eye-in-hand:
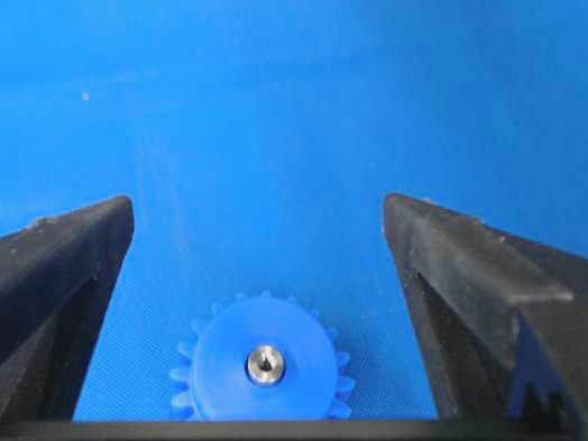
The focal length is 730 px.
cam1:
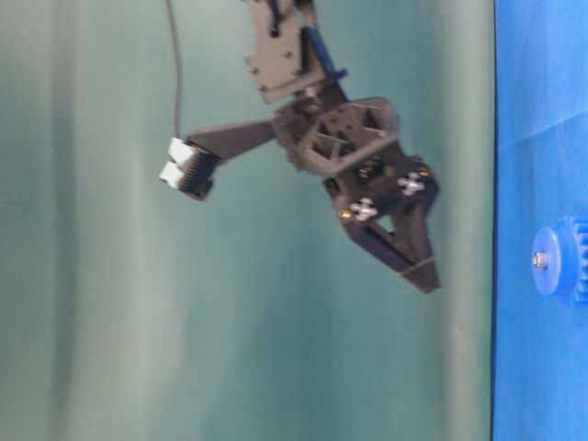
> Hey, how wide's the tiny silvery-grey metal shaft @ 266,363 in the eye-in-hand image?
1.4cm
